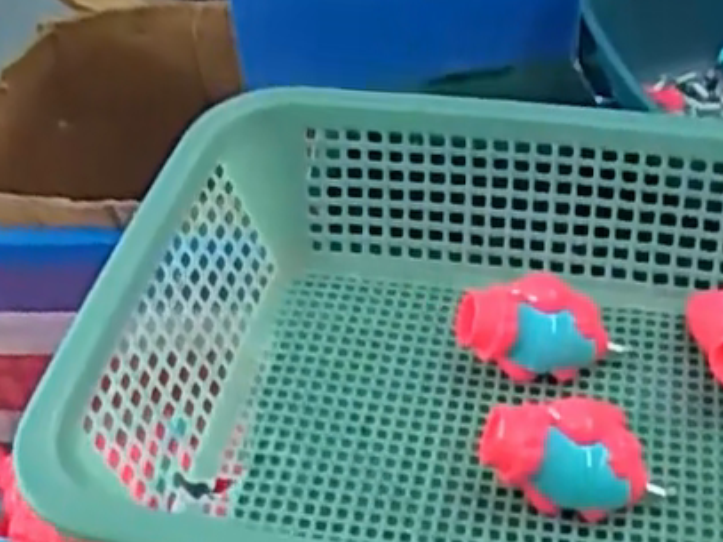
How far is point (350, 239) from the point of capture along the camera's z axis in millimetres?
583

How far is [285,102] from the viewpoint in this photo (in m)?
0.549

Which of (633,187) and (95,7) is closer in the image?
(633,187)

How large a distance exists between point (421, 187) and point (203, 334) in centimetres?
13.2

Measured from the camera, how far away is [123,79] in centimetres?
133.2

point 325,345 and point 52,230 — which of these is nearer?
point 325,345

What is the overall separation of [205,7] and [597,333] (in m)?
0.894

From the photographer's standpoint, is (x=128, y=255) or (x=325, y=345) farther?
(x=325, y=345)

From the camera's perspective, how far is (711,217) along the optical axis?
533 mm

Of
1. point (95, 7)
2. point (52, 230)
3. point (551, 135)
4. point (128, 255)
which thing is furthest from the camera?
point (95, 7)

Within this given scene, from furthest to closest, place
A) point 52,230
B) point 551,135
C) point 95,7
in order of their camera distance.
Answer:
point 95,7 → point 52,230 → point 551,135

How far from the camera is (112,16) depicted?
130.6cm

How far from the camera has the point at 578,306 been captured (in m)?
0.500

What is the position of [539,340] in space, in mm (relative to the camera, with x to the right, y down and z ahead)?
(81, 32, 502)

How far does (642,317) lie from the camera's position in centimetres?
54.6

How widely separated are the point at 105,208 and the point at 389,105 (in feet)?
1.927

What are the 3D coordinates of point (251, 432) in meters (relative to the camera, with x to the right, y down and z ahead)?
(-0.051, 0.075, 0.523)

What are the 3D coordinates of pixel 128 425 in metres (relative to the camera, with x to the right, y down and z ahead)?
(-0.094, 0.063, 0.462)

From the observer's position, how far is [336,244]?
58.4cm

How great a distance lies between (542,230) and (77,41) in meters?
0.913

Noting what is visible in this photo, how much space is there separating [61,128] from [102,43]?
12.4 cm

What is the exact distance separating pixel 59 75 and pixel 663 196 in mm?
971

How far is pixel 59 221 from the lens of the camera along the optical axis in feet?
3.535
